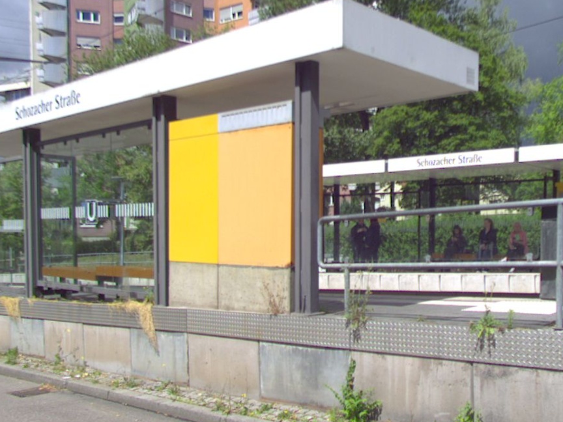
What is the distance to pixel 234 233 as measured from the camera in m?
6.78

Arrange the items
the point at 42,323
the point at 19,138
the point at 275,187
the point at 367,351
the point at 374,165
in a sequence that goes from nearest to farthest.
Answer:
1. the point at 367,351
2. the point at 275,187
3. the point at 42,323
4. the point at 19,138
5. the point at 374,165

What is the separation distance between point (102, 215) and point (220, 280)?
108 inches

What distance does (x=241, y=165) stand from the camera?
266 inches

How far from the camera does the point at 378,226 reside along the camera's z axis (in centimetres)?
1893

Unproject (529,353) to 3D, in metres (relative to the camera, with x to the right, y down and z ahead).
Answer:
(1.72, 0.96, 4.34)

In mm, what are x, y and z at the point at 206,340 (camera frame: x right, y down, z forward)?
(-795, 1359, 6998)

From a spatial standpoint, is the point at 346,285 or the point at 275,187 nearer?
the point at 346,285

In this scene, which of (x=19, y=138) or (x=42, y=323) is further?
(x=19, y=138)

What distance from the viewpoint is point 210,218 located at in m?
7.06

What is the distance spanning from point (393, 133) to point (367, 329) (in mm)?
30523

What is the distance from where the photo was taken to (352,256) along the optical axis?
18.9ft

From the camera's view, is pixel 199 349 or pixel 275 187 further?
pixel 199 349

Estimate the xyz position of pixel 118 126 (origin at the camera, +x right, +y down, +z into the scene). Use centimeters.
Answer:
(-238, -121, 1001)

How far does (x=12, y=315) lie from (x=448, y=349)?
25.7ft

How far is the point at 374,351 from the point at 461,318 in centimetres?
79

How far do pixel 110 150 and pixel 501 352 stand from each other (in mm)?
9751

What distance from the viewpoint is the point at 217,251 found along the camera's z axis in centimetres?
697

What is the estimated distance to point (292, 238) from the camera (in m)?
6.19

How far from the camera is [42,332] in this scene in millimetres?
9831

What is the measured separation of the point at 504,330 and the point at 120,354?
5.32m

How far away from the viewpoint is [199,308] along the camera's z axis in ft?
23.5

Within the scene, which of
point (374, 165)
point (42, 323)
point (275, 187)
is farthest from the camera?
point (374, 165)
